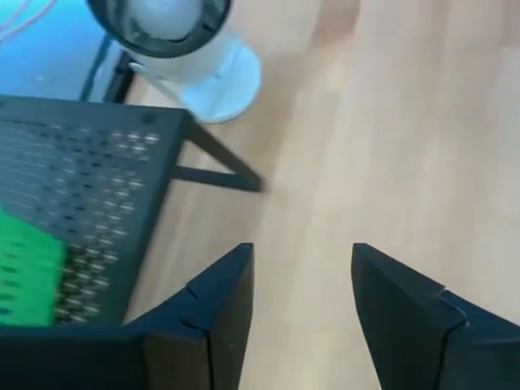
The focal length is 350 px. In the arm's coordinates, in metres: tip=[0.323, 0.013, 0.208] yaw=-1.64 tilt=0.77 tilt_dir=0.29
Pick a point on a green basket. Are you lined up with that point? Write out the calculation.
Green basket: pixel (12, 285)
Spot straight below the gripper: (363, 304)
Gap right in the picture ≈ -0.169 m
Gap up in the picture ≈ 0.001 m
Picture right, in the arm's axes = (cos(yaw), sin(yaw)) = (cos(-1.64), sin(-1.64)) = (-0.069, -0.998)
Picture up, in the arm's axes = (-sin(yaw), cos(yaw)) = (0.998, -0.069)
Move = gap right × picture right + gap up × picture up = -0.169 × (-0.069, -0.998) + 0.001 × (0.998, -0.069) = (0.013, 0.169) m
Goal = tip + move = (0.323, 0.013) + (0.013, 0.169) = (0.336, 0.182) m
Distance to move = √(0.013² + 0.169²) = 0.169 m
Lined up (within 0.02 m)? 0.169 ≥ 0.02, so no
